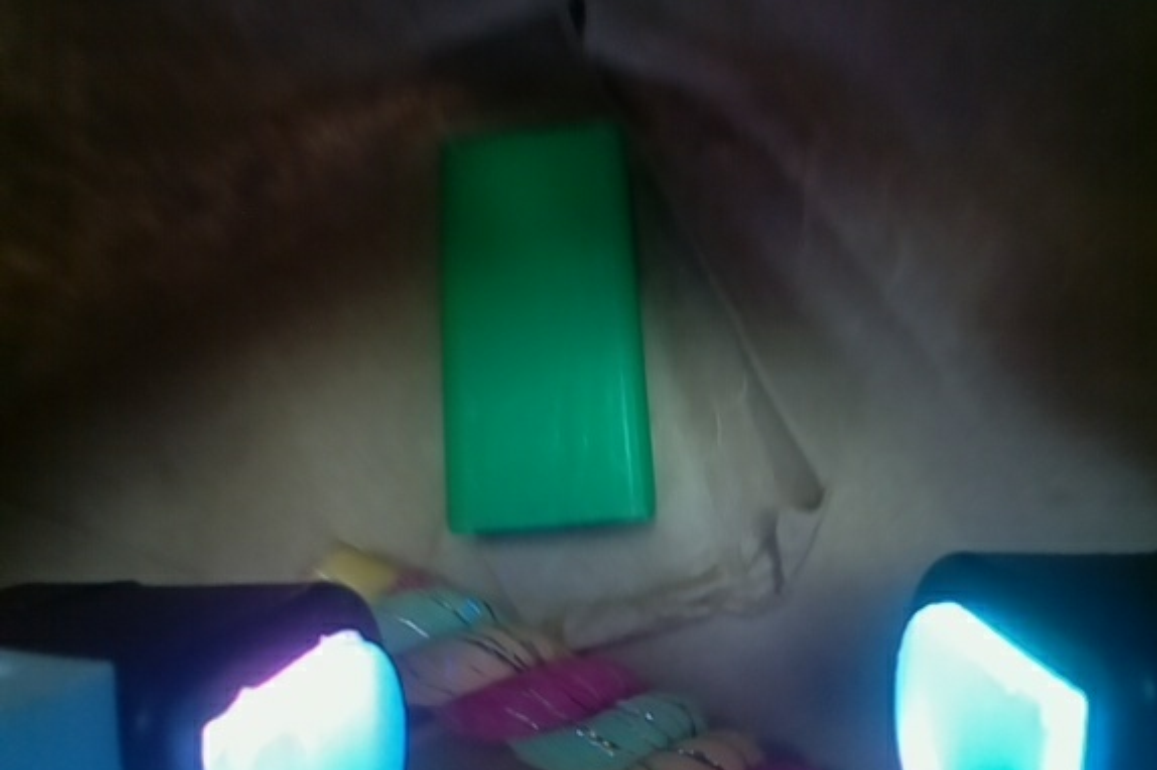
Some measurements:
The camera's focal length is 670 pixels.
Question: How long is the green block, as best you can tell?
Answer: The span of the green block along its longest direction is 6.0 cm.

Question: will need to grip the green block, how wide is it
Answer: The estimated width of the green block is 2.9 cm.

